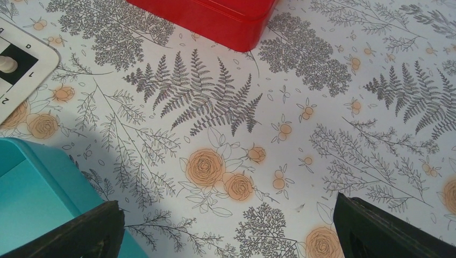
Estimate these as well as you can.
- Say how the jaws should travel, in their own frame, to arrive at the red box near 215,16.
a. left 22 millimetres / up 77 millimetres / forward 196 millimetres
b. right 22 millimetres / up 77 millimetres / forward 196 millimetres
c. right 22 millimetres / down 77 millimetres / forward 196 millimetres
d. left 22 millimetres / down 77 millimetres / forward 196 millimetres
- a. left 22 millimetres / up 77 millimetres / forward 196 millimetres
- How far to the left or right of where the gripper is pointing is the tray near 27,199?
a. right 198 millimetres
b. left 198 millimetres
- b. left 198 millimetres
- Ignoring left-right and up-down, how far ahead of the fingers along the approach axis is the tray near 27,199?
a. 93 millimetres
b. 167 millimetres
- a. 93 millimetres
